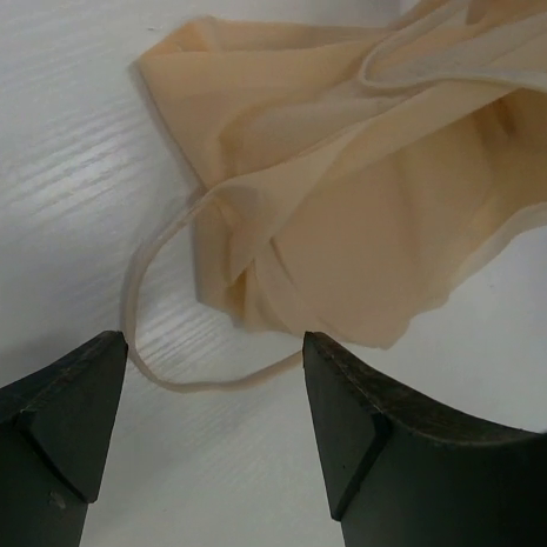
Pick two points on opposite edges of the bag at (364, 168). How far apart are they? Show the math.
Real span ≈ 16.0 cm
Edge pixels: (364, 28), (364, 345)
Apparent span = 345 − 28 = 317 px
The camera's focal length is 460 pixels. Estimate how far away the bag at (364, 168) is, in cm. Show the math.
Depth = focal length × real span ÷ apparent span = 460 × 16.0 ÷ 317 = 23.2 cm
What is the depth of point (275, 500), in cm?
23.1
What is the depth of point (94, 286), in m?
0.173
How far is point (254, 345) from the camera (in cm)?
21.4
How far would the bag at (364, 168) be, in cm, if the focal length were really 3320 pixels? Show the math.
Depth = focal length × real span ÷ apparent span = 3320 × 16.0 ÷ 317 = 167.6 cm
